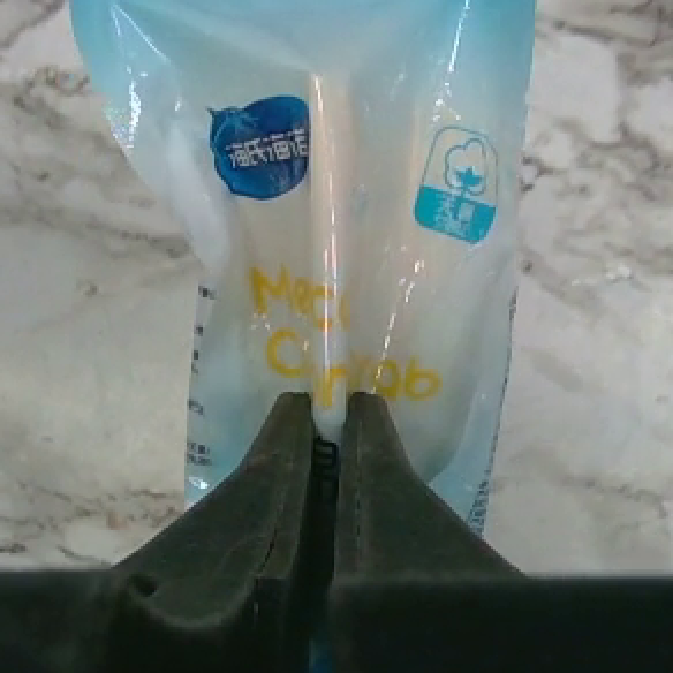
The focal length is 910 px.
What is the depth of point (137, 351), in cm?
26.4
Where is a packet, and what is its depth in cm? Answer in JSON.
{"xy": [309, 54], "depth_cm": 13.5}
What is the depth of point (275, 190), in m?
0.136
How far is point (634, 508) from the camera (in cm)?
25.9
